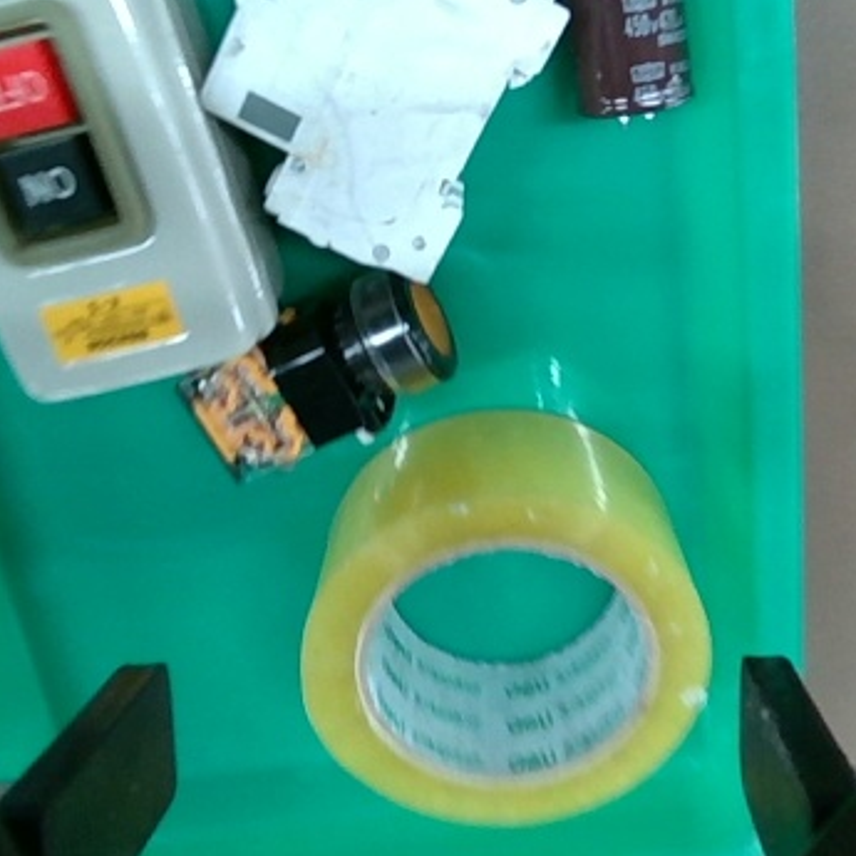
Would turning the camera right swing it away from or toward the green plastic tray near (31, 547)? away from
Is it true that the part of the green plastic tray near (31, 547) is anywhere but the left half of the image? no
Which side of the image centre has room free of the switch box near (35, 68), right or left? right
